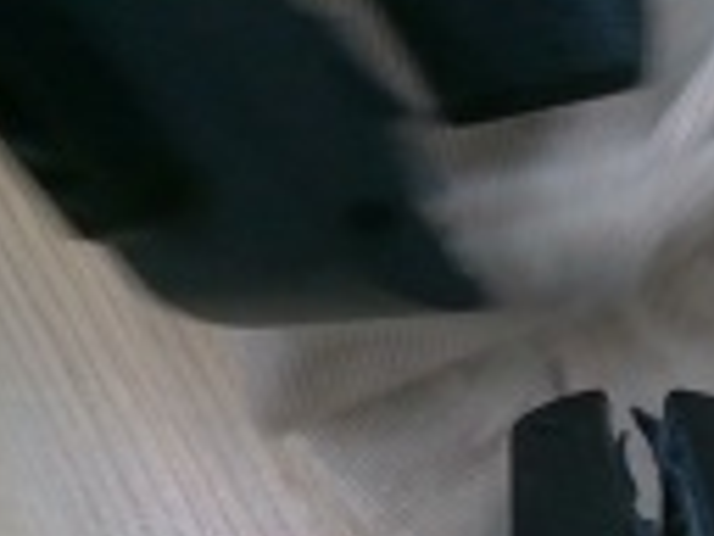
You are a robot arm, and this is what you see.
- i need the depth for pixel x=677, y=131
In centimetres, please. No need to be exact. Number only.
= 10
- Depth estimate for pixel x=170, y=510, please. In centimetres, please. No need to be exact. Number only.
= 14
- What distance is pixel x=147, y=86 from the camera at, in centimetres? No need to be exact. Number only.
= 7
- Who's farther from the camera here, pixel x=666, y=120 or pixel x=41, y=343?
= pixel x=41, y=343
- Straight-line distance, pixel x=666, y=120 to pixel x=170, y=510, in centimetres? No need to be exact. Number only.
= 7
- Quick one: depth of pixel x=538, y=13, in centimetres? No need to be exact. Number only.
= 9
